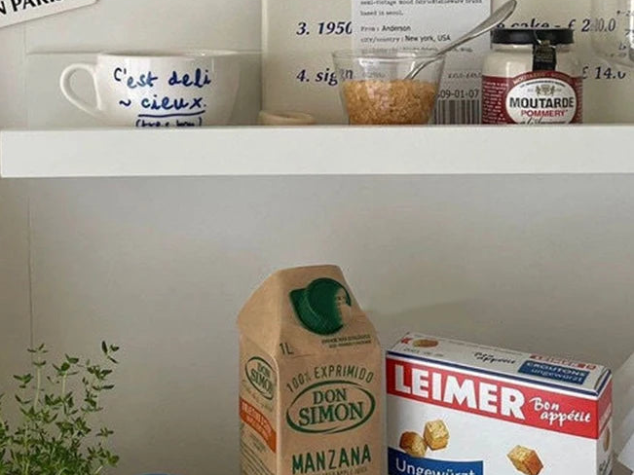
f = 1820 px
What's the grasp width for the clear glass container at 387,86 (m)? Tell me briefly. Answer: It's about 0.07 metres across.
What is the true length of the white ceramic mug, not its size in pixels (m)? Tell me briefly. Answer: around 0.13 metres
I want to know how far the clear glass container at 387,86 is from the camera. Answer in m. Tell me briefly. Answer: The depth is 1.34 metres.
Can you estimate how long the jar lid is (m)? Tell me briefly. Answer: Approximately 0.06 metres.
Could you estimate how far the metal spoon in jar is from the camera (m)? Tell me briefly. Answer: That's 1.38 metres.
